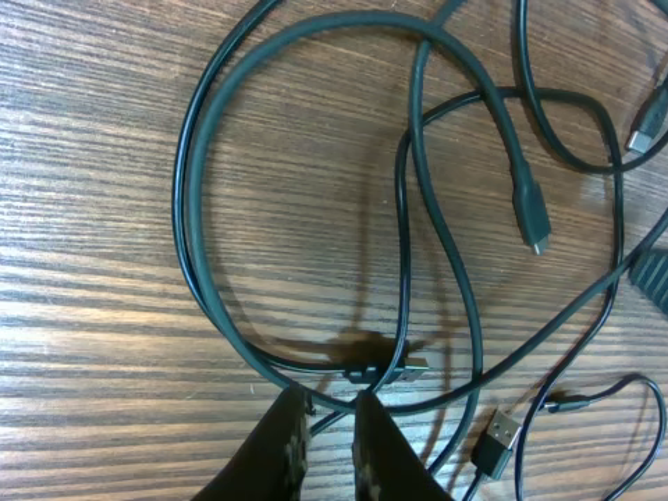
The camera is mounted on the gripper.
[request] For my depth test, please say which of point <177, 93> and point <258, 280> is the farther object.
1) point <177, 93> 2) point <258, 280>
[reply] 2
[request] Between point <166, 220> and point <155, 397>, what's the distance?
1) 30 mm 2) 59 mm
[reply] 2
[request] Say the depth of point <611, 91>.
1) 113 mm 2) 185 mm 3) 303 mm 4) 69 mm
[reply] 2
[request] How far from the camera would you say point <412, 63> is?
1) 148 mm 2) 105 mm 3) 75 mm 4) 53 mm
[reply] 1
